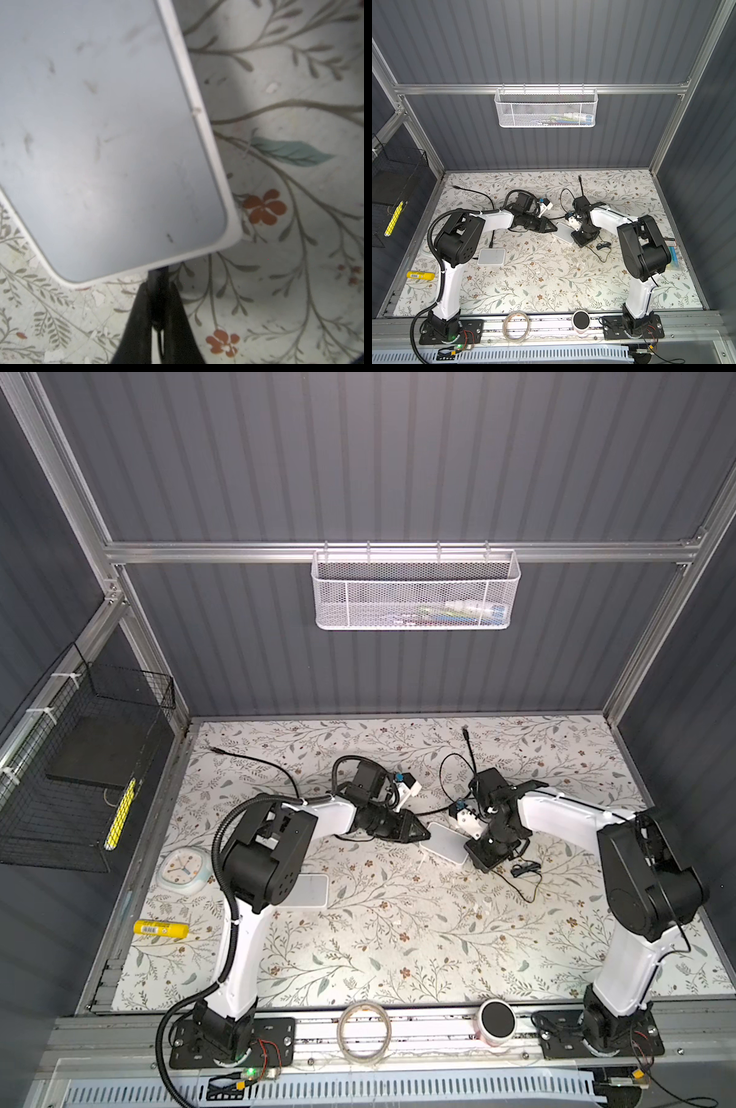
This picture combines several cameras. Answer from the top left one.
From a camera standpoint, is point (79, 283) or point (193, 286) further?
point (193, 286)

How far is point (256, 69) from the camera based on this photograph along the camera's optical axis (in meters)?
0.070

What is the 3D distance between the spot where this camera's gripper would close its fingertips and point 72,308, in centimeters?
5.2

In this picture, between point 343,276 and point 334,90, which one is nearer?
point 334,90

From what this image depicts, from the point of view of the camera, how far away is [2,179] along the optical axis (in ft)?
0.199

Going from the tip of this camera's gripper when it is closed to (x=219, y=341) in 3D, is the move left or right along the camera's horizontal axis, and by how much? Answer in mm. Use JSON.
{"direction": "right", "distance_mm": 31}

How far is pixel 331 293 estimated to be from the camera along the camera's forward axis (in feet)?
0.331

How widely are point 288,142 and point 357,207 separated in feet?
0.124

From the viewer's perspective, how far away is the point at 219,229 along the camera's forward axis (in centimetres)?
6.4

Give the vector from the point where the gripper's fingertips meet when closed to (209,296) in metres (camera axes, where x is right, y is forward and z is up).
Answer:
(0.025, 0.008, -0.004)

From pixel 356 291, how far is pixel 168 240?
92mm

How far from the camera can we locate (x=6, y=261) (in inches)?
3.80

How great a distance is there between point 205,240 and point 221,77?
0.051 m

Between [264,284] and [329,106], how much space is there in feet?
0.241

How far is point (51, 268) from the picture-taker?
70 mm

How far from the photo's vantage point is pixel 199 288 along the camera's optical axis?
10.1 centimetres

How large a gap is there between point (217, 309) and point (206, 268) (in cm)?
2.4

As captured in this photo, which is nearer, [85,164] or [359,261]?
[85,164]

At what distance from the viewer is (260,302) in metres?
0.103

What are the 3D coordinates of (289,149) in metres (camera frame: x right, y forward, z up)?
(0.038, 0.079, 0.011)

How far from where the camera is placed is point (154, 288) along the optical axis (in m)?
0.081

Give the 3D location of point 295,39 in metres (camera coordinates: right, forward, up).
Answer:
(0.035, 0.067, 0.042)

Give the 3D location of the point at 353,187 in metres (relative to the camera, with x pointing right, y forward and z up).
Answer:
(0.063, 0.084, -0.002)

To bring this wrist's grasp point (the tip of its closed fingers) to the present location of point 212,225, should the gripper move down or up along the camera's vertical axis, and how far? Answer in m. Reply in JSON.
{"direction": "up", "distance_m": 0.036}

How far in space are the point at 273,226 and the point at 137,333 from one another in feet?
0.208
